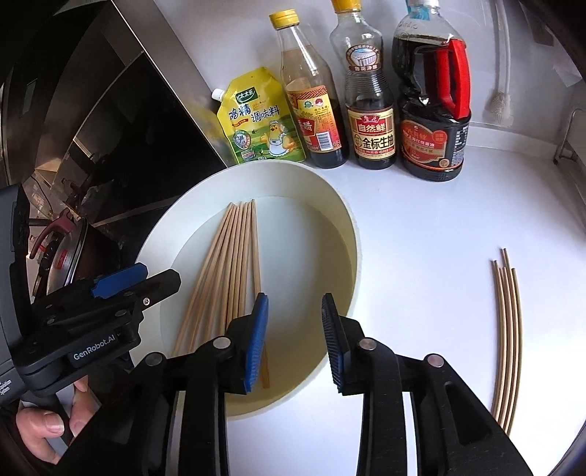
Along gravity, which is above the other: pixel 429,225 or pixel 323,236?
Pixel 323,236
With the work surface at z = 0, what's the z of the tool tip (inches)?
4.2 inches
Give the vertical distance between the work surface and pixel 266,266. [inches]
1.0 inches
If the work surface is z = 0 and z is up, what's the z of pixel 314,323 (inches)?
0.9 inches
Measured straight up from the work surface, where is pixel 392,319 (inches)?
0.0 inches
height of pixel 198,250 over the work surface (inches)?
1.0 inches
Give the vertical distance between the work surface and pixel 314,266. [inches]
1.0 inches
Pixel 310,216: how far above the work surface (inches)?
1.0 inches
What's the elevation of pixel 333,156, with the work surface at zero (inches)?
1.0 inches
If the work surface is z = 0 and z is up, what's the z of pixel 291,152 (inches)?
1.0 inches
